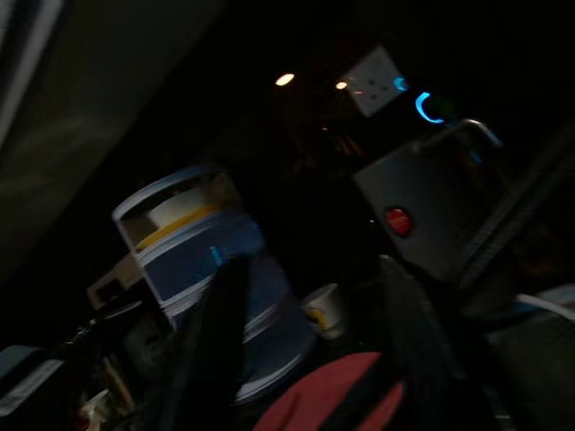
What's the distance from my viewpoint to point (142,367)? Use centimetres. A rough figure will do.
about 76 cm
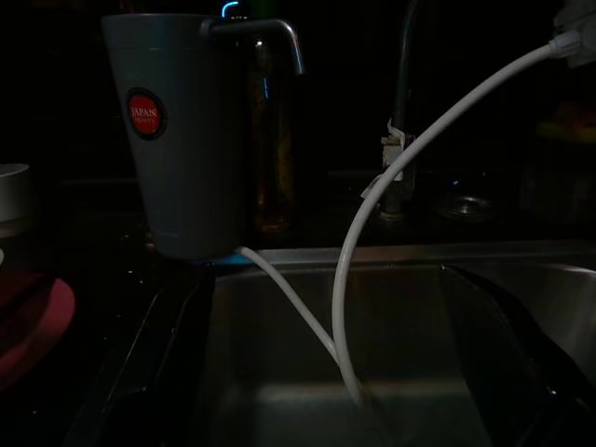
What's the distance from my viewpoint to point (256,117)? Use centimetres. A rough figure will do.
about 40 cm
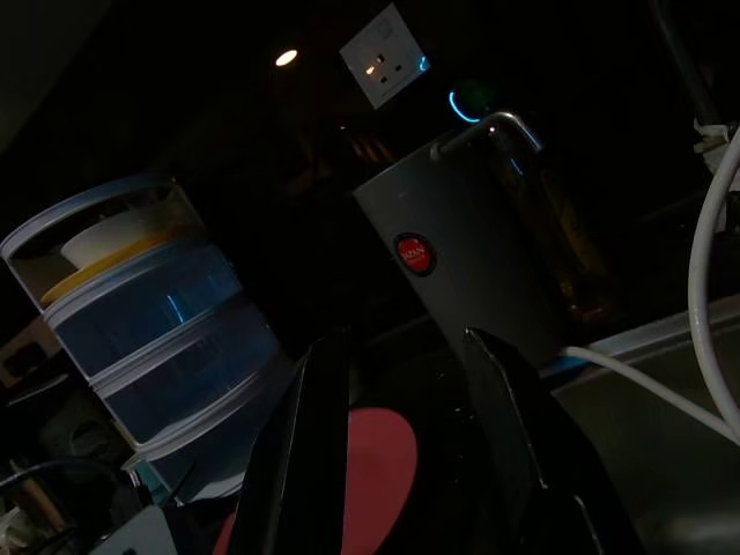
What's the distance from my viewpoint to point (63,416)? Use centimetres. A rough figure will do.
about 69 cm
